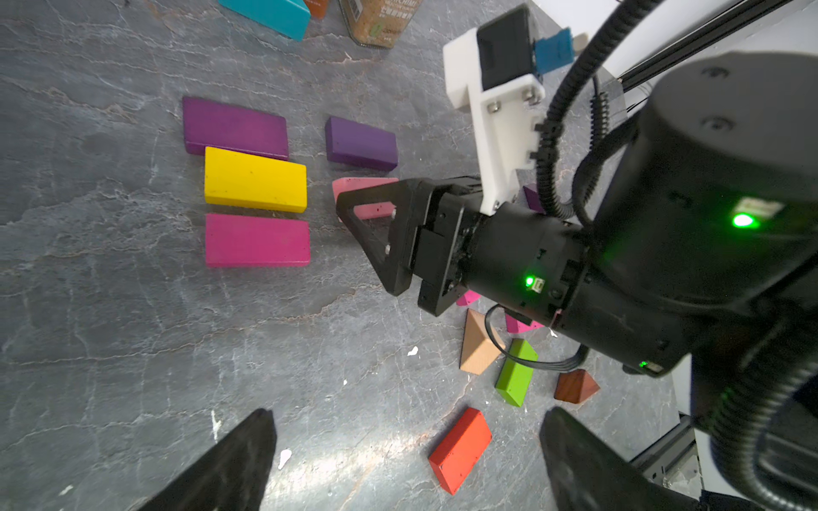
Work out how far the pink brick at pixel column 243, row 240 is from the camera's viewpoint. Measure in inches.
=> 7.0
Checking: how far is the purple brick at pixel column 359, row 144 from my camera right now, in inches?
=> 9.3
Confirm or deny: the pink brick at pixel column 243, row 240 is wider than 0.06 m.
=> No
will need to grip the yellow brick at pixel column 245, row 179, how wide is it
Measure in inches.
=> 1.3
